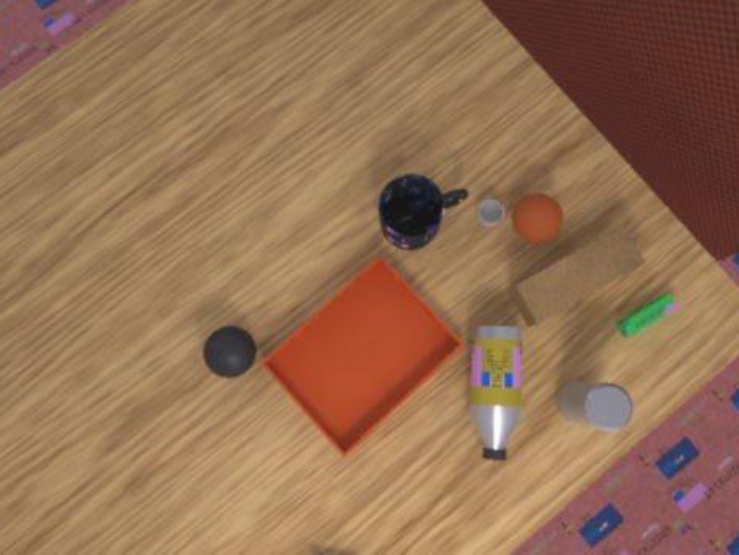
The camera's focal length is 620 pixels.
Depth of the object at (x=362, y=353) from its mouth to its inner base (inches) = 1.1
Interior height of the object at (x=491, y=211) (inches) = 0.9
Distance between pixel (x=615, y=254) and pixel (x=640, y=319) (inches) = 3.7
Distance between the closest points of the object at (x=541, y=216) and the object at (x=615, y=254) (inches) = 1.2
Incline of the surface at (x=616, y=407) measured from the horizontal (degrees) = 0
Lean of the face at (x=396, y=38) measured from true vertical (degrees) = 90
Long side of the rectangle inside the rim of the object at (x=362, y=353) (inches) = 7.9
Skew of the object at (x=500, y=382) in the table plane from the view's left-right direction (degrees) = 87
